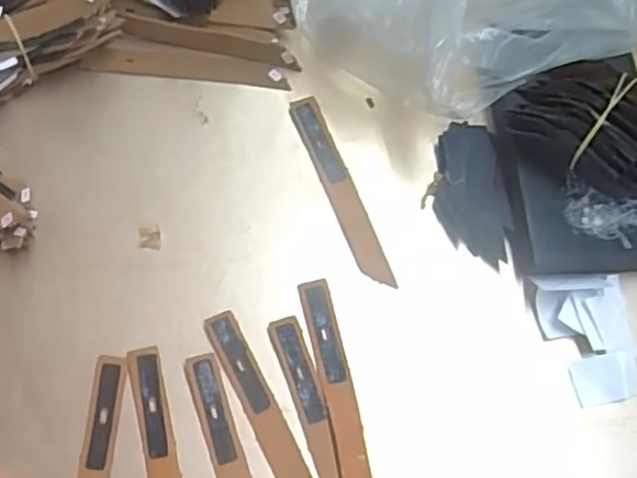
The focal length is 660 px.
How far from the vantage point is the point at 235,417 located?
0.335 meters

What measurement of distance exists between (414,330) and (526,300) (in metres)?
0.063

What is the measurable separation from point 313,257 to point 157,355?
101mm

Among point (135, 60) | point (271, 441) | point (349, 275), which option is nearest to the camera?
point (271, 441)

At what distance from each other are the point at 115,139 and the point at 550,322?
0.880 feet

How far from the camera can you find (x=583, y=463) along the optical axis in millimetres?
341

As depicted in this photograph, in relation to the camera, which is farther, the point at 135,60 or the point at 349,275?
the point at 135,60

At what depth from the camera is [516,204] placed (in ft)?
1.244

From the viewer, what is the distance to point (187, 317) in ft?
1.157

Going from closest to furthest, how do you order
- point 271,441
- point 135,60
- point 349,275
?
1. point 271,441
2. point 349,275
3. point 135,60

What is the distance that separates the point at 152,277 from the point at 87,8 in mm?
155

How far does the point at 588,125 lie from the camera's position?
0.350 metres

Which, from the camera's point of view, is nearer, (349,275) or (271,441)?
(271,441)

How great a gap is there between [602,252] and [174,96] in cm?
26.0

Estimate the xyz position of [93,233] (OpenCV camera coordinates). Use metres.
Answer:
(-0.128, -0.003, 0.369)

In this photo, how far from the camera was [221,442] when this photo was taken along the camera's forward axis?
1.084 feet

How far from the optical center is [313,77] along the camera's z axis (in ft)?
1.364

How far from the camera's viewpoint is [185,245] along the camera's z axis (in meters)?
0.371

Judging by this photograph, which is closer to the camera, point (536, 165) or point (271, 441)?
point (271, 441)

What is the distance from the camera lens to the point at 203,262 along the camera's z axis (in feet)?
1.204

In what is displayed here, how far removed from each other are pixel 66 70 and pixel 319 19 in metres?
0.156

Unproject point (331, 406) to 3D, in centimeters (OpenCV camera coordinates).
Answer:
(0.7, 8.6, 33.9)

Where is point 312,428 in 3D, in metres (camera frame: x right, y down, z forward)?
(-0.003, 0.097, 0.336)
